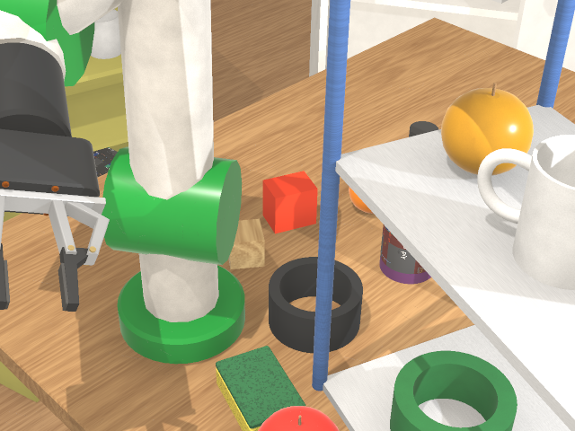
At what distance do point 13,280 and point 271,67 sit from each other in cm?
220.1

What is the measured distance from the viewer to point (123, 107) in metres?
2.170

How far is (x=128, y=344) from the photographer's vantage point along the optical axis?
929mm

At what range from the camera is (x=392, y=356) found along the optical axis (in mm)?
917

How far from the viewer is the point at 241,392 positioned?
84.8 centimetres

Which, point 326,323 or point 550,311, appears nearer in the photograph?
point 550,311

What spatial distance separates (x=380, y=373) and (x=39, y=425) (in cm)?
116.4

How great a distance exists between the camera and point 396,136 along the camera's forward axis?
1.273 meters

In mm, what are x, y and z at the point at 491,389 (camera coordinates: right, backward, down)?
(187, -827, 159)

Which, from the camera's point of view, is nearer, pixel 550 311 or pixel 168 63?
pixel 550 311

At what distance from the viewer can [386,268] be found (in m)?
1.025

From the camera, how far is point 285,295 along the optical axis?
3.211ft

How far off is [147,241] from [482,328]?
36.7 cm

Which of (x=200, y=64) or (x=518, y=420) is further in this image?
(x=518, y=420)

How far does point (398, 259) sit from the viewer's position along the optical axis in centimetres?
100.5

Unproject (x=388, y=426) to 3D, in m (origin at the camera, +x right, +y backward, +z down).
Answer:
(0.095, -0.844, 0.198)

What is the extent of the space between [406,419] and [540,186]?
29.4 cm
